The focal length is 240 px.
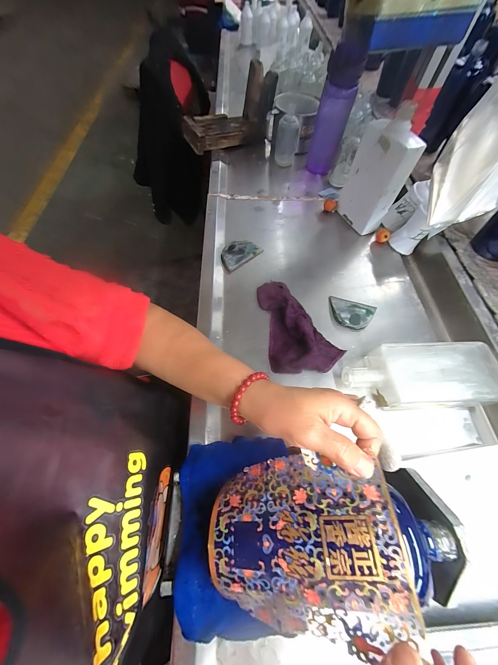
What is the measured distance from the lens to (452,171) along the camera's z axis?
0.302 metres

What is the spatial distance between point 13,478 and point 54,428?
3.5cm

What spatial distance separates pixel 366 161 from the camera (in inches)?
18.26

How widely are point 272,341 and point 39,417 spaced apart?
0.988 ft

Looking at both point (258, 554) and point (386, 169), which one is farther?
point (386, 169)

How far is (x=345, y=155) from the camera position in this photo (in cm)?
59.3

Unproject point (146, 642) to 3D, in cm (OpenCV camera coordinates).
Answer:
(-10.4, 31.2, 24.2)

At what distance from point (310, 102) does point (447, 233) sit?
56.3 centimetres

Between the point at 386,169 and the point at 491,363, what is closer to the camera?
the point at 491,363

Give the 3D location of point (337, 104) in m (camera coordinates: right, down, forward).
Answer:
(0.202, -0.518, 0.543)

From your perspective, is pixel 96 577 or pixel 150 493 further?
pixel 150 493

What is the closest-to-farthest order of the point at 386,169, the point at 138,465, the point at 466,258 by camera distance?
1. the point at 138,465
2. the point at 386,169
3. the point at 466,258

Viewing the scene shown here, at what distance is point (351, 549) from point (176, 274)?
121.1 cm

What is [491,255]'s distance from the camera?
0.485 meters

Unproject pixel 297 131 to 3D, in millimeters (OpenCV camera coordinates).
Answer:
(119, -498, 594)

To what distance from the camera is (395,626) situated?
0.157 m

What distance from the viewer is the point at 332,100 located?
532mm

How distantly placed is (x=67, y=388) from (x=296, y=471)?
8.19 inches

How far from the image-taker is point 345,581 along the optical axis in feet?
0.549

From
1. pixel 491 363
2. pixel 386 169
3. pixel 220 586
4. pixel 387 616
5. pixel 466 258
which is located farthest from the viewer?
pixel 466 258

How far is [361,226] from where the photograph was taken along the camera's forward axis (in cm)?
52.9

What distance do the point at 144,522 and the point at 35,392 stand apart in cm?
15.4

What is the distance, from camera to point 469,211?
340 millimetres
